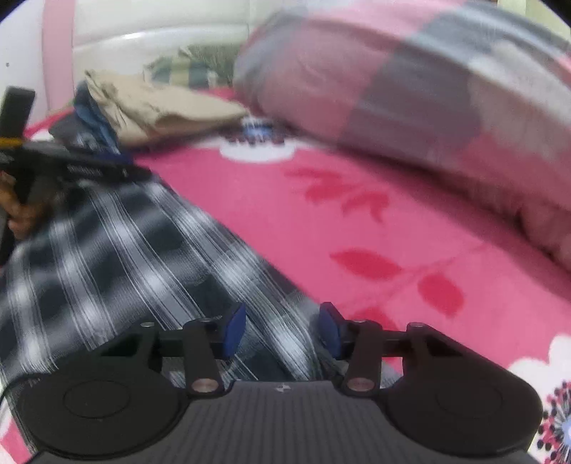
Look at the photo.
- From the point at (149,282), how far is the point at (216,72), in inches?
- Looks like 27.0 inches.
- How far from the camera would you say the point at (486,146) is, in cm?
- Around 21.1 centimeters.
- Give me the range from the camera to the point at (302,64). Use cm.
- I'd say 32.4 centimeters.
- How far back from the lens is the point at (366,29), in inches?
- 9.2 inches, roughly.
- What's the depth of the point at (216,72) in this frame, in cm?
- 61.8 centimeters.
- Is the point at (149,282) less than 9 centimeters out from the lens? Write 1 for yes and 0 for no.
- 0
